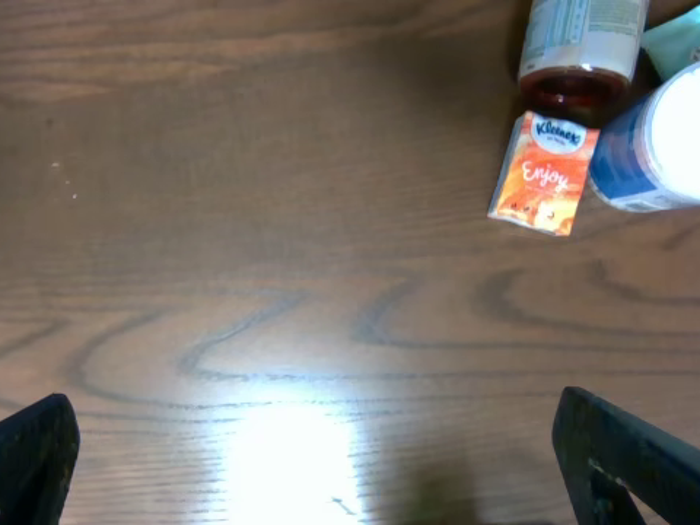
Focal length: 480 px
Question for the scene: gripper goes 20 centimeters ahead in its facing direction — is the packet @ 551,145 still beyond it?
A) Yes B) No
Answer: A)
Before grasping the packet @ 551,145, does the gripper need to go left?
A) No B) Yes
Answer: A)
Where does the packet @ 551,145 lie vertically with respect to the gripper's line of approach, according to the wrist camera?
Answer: up 1.2 centimeters
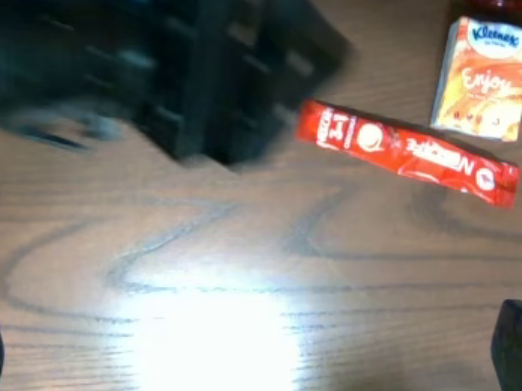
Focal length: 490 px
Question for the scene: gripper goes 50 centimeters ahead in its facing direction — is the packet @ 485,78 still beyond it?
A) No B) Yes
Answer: A)
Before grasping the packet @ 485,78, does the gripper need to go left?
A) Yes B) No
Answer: B)
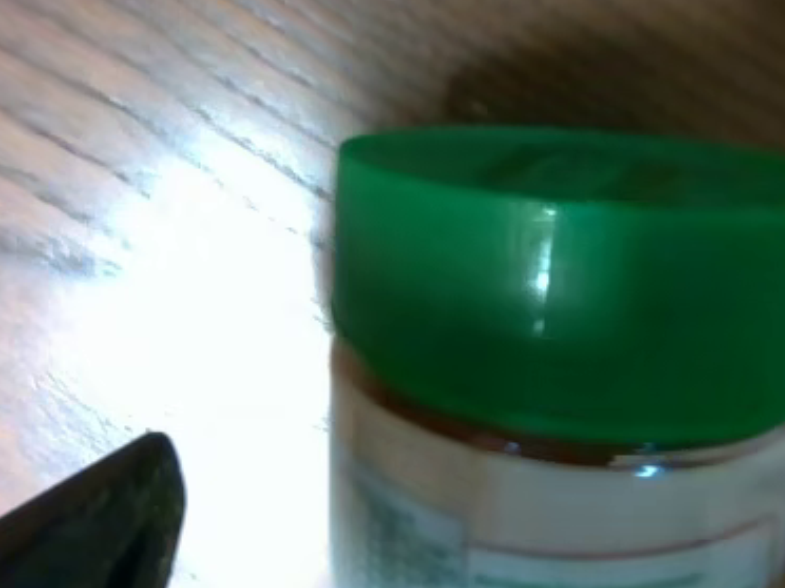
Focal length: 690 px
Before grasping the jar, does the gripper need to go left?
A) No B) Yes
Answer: A)
